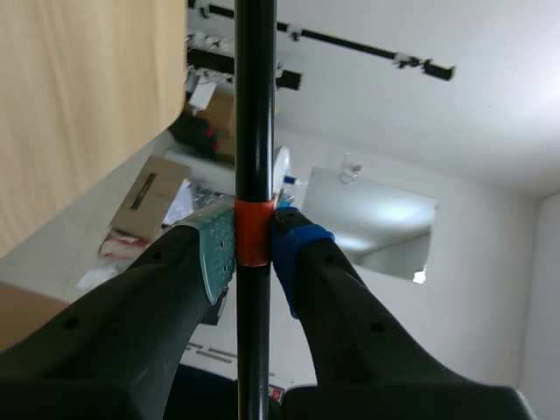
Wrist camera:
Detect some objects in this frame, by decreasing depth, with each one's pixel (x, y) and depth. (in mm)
1. cardboard box: [220, 112]; 2102 mm
2. cardboard box: [162, 193]; 1903 mm
3. red and white package: [115, 245]; 1771 mm
4. cardboard box: [22, 311]; 636 mm

